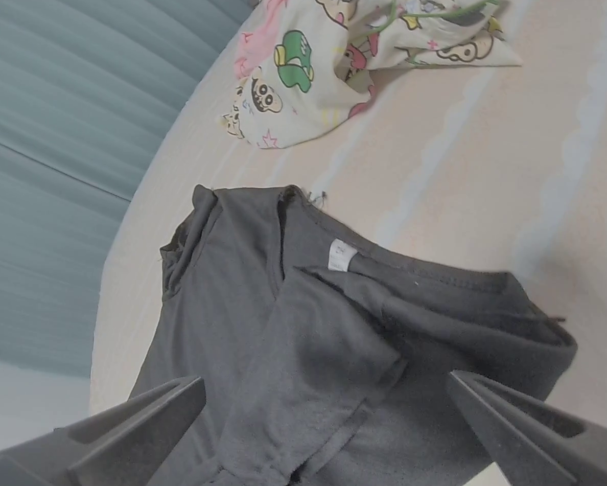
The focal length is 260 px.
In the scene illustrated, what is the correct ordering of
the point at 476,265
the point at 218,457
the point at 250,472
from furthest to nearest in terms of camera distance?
the point at 218,457 → the point at 250,472 → the point at 476,265

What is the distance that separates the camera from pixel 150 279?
447 mm

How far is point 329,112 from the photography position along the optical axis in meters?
0.211

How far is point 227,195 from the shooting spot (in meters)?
0.297

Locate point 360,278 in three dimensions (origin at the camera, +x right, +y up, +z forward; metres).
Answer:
(0.032, -0.020, 0.145)

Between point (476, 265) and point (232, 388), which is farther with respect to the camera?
point (232, 388)

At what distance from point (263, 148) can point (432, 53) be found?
0.204 meters

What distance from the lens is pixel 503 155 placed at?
11.7 cm

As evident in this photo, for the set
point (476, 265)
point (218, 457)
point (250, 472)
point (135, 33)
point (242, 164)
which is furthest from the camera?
point (135, 33)

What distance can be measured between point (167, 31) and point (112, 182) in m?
0.868

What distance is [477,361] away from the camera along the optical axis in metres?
0.091

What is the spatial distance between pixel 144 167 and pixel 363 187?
1563 millimetres

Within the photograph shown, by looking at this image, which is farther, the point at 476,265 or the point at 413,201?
the point at 413,201

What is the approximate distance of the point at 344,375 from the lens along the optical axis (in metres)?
0.131

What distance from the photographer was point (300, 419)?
14.1cm

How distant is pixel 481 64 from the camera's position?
0.140 m

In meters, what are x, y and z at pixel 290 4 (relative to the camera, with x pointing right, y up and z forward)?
(-0.012, 0.180, 0.159)

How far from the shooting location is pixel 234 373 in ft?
0.651

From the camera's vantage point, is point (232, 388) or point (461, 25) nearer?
point (461, 25)

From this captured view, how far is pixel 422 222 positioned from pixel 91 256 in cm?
191.8

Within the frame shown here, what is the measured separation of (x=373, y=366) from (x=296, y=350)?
55 mm

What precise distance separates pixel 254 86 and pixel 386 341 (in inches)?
10.31

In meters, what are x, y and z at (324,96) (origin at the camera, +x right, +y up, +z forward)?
(0.016, 0.115, 0.192)
